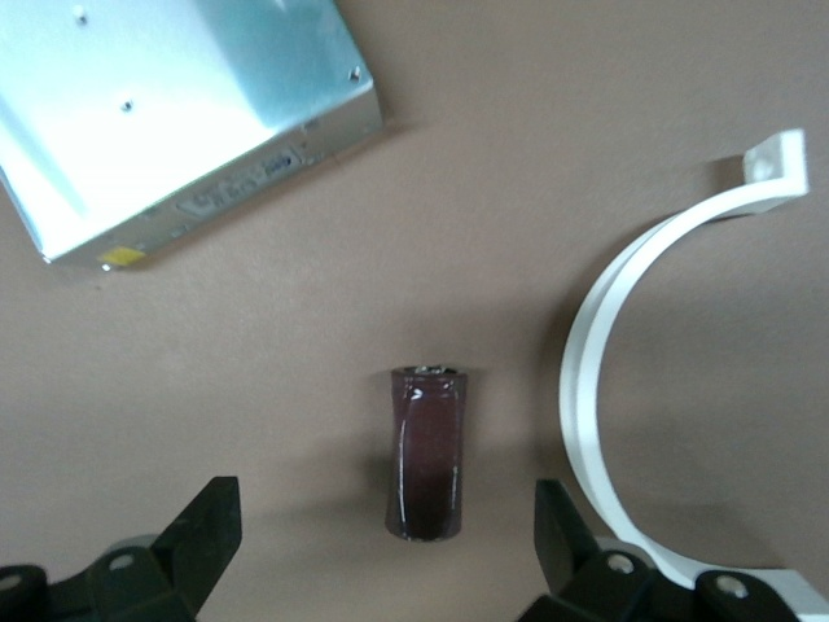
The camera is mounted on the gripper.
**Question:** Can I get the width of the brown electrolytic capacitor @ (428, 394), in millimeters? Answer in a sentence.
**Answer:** The true width of the brown electrolytic capacitor @ (428, 394) is 25 millimeters.

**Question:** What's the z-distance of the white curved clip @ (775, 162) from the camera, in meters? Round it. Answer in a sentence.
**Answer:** The distance from the camera to the white curved clip @ (775, 162) is 0.19 meters.

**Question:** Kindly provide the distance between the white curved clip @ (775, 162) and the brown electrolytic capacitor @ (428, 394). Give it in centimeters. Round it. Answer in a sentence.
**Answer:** A string stretched from the white curved clip @ (775, 162) to the brown electrolytic capacitor @ (428, 394) would measure 16 centimeters.

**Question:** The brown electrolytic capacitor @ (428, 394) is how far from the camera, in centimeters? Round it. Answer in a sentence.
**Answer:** The distance from the camera to the brown electrolytic capacitor @ (428, 394) is 18 centimeters.

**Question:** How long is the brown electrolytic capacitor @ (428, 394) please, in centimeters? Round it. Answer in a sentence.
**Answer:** Taking its longest dimension, the brown electrolytic capacitor @ (428, 394) measures about 6 centimeters.

